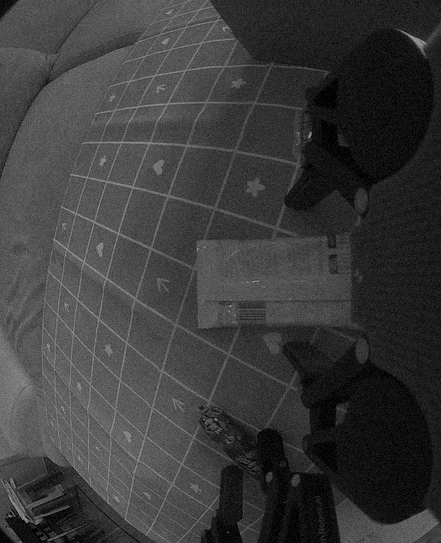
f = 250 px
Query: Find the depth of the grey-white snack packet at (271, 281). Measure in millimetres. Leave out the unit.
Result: 159
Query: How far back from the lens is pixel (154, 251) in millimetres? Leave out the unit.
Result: 209
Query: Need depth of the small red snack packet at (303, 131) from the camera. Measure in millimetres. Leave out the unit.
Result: 151
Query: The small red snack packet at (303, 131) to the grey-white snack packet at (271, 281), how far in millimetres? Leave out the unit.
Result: 106
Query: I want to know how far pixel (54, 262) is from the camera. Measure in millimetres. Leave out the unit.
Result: 295
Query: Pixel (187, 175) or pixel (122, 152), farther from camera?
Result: pixel (122, 152)
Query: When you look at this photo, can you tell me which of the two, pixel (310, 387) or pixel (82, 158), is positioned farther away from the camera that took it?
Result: pixel (82, 158)
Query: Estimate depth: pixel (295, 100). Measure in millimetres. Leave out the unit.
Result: 156
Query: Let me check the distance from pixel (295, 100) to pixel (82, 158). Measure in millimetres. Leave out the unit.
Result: 273
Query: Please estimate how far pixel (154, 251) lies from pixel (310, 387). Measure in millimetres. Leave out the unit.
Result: 168
